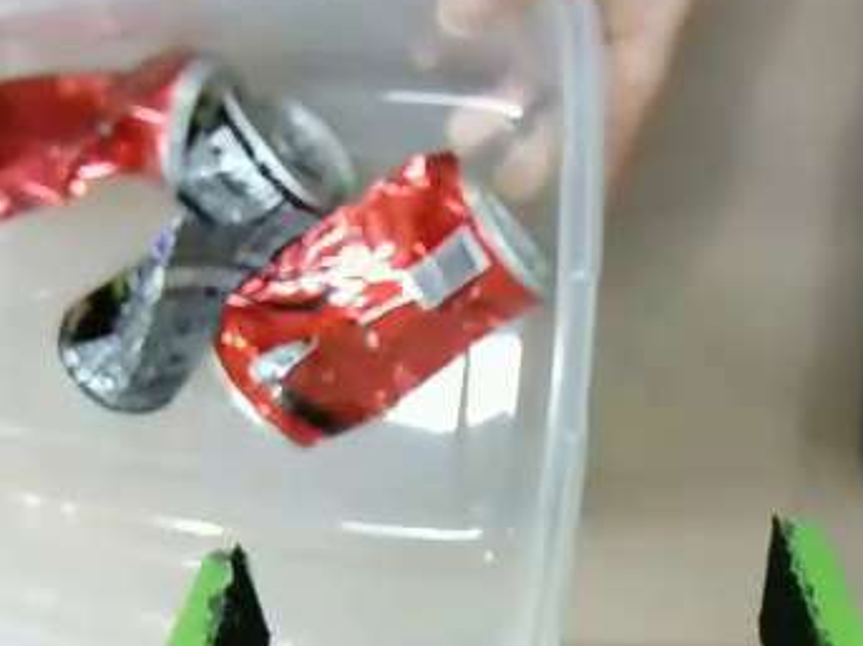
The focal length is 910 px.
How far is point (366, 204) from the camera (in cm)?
25.4
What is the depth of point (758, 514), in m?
0.382
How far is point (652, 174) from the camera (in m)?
0.387
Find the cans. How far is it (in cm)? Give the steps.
Location: (383, 290)
Edges: (244, 397), (502, 209)
Apparent size = sqrt((502 - 244)**2 + (397 - 209)**2) = 319 px
Actual size ~ 9.3 cm
Distance = focal length * actual size / apparent size = 910 * 9.3 / 319 = 26.5 cm
